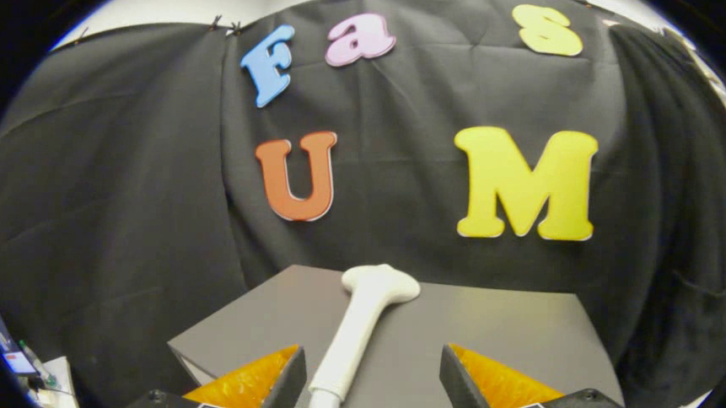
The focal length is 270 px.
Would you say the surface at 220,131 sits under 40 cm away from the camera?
No.

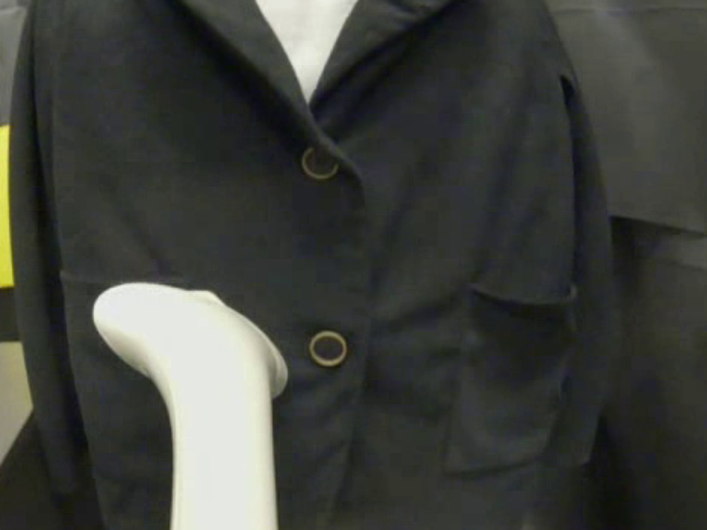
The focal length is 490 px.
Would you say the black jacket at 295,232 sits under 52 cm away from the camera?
Yes.

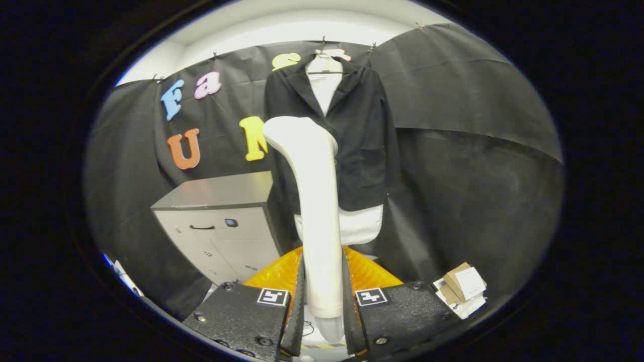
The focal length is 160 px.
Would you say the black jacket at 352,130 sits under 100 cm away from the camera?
Yes.

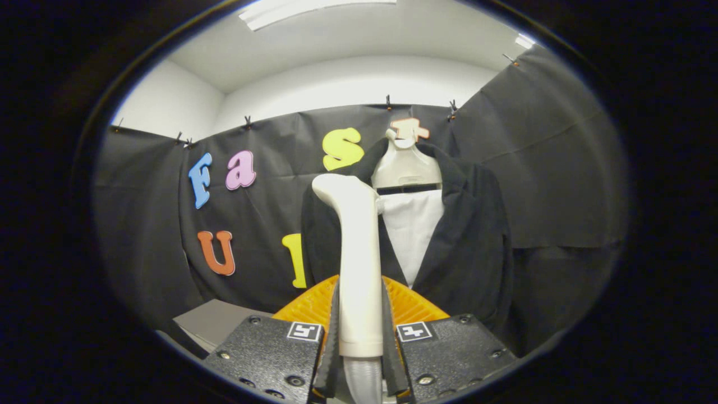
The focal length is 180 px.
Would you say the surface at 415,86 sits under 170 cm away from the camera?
Yes.

